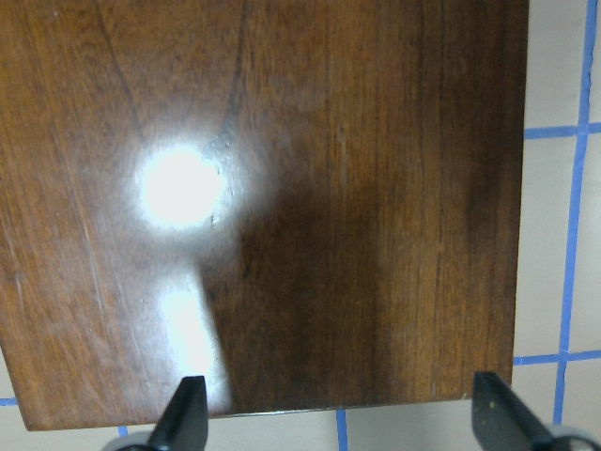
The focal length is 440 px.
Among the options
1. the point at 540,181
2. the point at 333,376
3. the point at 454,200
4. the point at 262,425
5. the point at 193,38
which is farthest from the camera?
the point at 262,425

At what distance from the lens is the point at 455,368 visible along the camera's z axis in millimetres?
224

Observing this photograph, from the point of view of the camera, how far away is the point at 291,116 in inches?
7.48

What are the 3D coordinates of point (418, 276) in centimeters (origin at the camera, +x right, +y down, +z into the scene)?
(5.3, 2.5, 21.1)

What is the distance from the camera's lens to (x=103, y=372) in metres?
0.22

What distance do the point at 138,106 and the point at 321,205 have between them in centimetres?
9.0

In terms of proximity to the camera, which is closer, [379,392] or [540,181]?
[379,392]

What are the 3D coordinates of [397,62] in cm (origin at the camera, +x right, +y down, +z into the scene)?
(3.8, -6.8, 18.5)

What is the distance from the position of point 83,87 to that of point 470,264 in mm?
191

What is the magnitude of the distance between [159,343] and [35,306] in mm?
62

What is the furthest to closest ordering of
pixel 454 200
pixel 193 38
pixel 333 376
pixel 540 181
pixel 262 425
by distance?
pixel 262 425 > pixel 540 181 > pixel 333 376 > pixel 454 200 > pixel 193 38

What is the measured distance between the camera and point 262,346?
0.22 m

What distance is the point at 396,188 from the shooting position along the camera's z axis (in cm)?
19.9

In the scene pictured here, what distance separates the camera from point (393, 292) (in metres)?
0.21

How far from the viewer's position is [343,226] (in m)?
0.20

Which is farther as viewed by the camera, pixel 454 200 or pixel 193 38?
pixel 454 200

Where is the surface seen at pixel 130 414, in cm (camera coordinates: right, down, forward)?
(-9.3, 9.9, 22.8)

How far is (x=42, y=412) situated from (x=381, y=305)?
18.3 centimetres

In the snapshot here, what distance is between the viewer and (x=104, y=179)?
0.20m

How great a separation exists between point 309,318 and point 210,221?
67 millimetres

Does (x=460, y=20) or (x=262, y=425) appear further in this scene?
(x=262, y=425)

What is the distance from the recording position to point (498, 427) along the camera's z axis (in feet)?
0.40

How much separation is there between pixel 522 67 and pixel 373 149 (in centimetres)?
7.2
